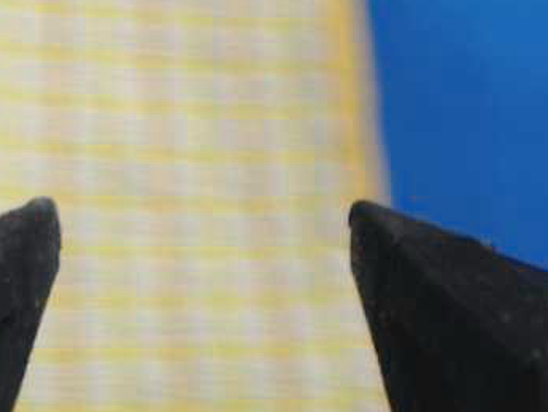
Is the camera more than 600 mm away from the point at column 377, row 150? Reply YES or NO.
NO
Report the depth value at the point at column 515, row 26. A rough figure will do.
It's roughly 314 mm from the lens.
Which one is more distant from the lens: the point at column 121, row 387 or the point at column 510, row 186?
The point at column 510, row 186 is deeper.
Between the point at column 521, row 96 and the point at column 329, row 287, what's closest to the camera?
The point at column 329, row 287, by the look of it.
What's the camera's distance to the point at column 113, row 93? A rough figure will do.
About 264 mm from the camera.
